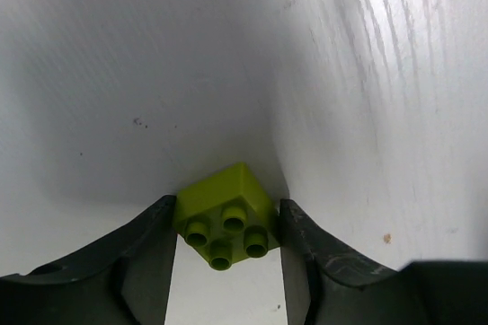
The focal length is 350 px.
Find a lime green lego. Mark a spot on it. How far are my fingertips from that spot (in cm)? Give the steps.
Where the fingertips would meet: at (228, 205), depth ~ 14.9 cm
Lime green lego: at (225, 214), depth ~ 12.6 cm
Forward = object depth - fingertip depth = 12.6 - 14.9 = -2.3 cm
Right of the fingertips ~ 0.0 cm
Down from the fingertips ~ 0.1 cm
Total distance = sqrt(forward**2 + right**2 + down**2) = sqrt((-2.3)**2 + 0.0**2 + 0.1**2) = 2.3 cm
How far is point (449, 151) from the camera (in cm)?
13.6
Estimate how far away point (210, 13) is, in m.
0.11
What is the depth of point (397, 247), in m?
0.17
